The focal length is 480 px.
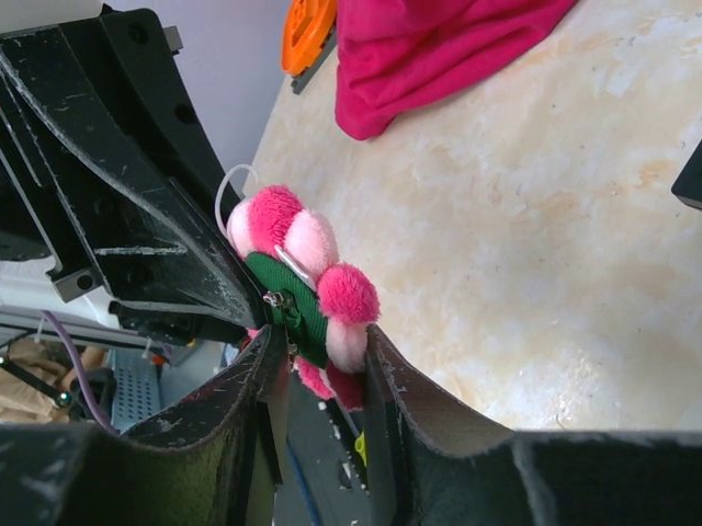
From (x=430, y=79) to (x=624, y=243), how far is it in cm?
18.8

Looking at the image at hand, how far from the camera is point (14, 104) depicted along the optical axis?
153 mm

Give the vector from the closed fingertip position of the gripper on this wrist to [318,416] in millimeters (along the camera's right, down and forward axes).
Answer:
(-19, 107, 244)

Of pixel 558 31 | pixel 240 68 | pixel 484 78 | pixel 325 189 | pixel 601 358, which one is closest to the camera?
pixel 601 358

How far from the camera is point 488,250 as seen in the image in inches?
11.09

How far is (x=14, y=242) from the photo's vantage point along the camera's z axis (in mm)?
270

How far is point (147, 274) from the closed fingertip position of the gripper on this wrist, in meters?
0.081

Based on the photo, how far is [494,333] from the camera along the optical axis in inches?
10.40

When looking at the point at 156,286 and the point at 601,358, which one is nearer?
the point at 156,286

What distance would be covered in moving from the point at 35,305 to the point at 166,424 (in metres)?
0.455

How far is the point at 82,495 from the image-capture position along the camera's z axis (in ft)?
0.099

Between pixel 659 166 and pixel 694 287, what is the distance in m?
0.057

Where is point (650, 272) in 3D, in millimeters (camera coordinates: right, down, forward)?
(126, 4, 202)

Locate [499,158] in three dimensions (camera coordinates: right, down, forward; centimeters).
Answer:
(9.1, -6.4, 29.3)

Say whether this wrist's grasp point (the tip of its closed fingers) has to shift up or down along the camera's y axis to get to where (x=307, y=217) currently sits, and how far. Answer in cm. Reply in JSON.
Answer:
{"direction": "up", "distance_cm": 3.3}

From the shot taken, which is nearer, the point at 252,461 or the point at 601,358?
the point at 252,461

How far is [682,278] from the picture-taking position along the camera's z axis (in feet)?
0.628

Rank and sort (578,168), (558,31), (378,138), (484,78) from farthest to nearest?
(378,138)
(484,78)
(558,31)
(578,168)

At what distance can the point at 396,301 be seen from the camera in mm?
345

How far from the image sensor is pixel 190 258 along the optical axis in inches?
6.00

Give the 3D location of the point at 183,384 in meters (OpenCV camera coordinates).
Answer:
(-0.270, 0.196, 0.755)

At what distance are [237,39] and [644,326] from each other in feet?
2.273

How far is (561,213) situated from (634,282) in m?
0.054

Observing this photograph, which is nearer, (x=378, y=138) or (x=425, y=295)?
(x=425, y=295)

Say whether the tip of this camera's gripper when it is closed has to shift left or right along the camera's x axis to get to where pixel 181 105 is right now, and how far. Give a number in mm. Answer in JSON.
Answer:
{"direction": "left", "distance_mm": 54}

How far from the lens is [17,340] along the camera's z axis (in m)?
0.752

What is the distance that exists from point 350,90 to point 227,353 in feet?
1.236
